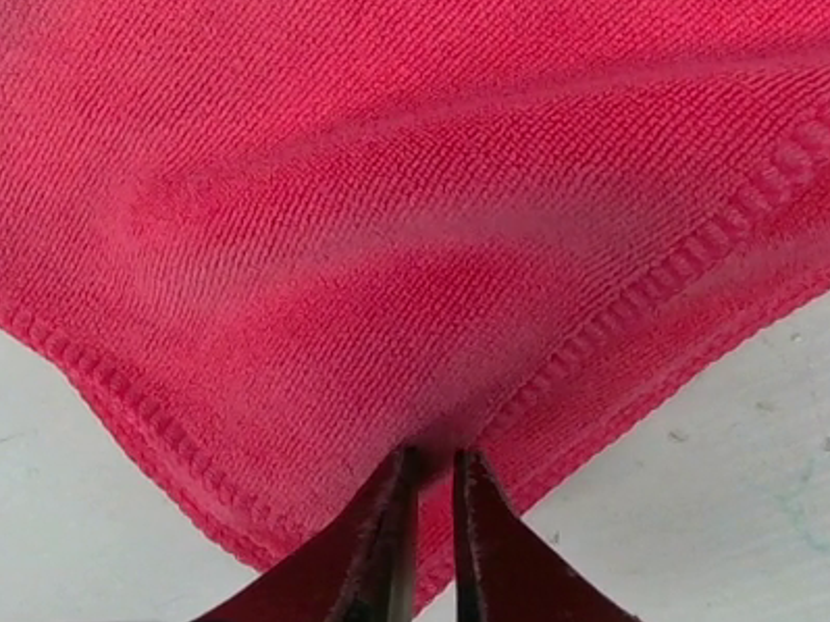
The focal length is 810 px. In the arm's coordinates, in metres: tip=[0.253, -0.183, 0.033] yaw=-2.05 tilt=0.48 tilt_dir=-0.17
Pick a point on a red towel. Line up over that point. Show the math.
Red towel: pixel (352, 140)
Going straight down, the gripper lands at: (442, 450)
Offset right in the picture ≈ -0.015 m
Offset up in the picture ≈ 0.057 m
Picture right, in the arm's axes = (cos(yaw), sin(yaw)) = (cos(-2.05), sin(-2.05)) = (-0.461, -0.887)
Picture up, in the arm's axes = (-sin(yaw), cos(yaw)) = (0.887, -0.461)
Move = offset right · picture right + offset up · picture up = -0.015 · (-0.461, -0.887) + 0.057 · (0.887, -0.461) = (0.057, -0.013) m
Goal = tip + move = (0.253, -0.183) + (0.057, -0.013) = (0.310, -0.196) m
Distance to move = √(0.057² + (-0.013)²) = 0.058 m
Lined up before moving (within 0.02 m)? 0.058 ≥ 0.02, so no
